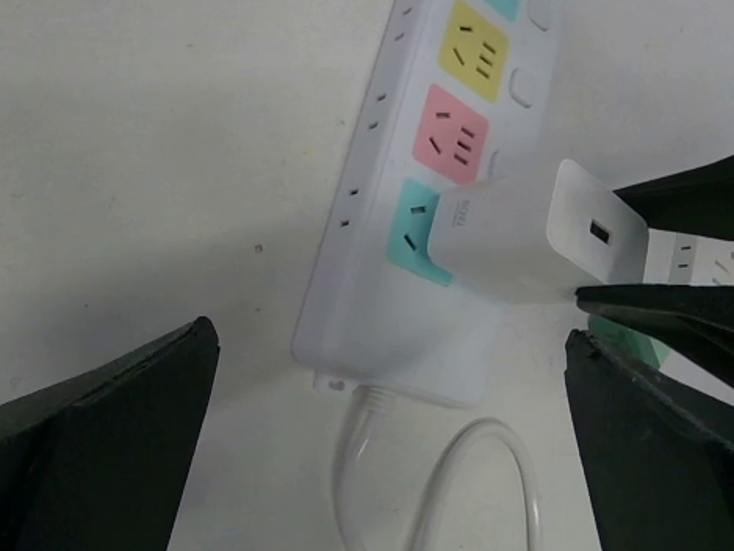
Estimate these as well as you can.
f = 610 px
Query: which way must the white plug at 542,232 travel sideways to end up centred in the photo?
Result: Left
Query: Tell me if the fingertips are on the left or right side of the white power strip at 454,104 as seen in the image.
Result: Left
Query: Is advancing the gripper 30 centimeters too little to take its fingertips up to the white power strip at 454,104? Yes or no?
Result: No
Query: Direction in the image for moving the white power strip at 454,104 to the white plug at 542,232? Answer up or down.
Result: Down
